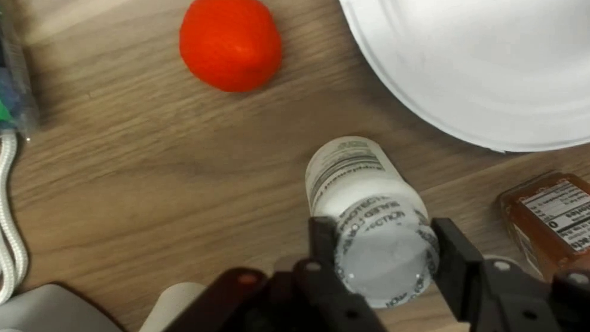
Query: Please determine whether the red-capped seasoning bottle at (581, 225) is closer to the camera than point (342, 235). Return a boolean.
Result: False
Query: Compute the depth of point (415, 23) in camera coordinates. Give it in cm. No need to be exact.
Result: 22 cm.
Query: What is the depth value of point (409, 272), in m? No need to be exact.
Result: 0.16 m.
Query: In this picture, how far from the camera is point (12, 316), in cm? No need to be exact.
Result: 24 cm.
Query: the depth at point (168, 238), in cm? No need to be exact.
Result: 26 cm.
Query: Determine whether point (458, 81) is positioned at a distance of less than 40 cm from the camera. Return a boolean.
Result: True
